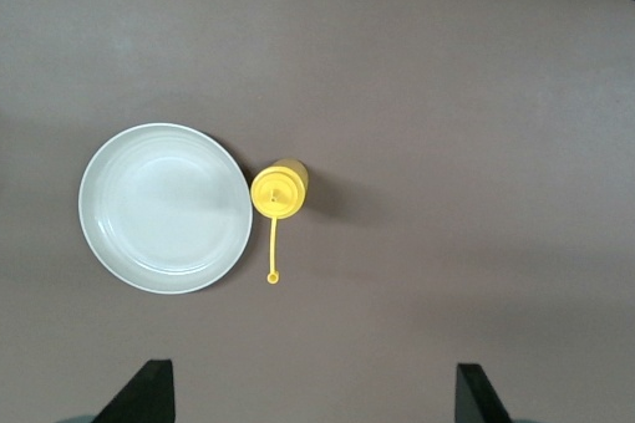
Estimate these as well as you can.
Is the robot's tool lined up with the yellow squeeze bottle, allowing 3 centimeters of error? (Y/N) N
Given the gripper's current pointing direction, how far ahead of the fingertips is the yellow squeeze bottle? around 26.1 centimeters
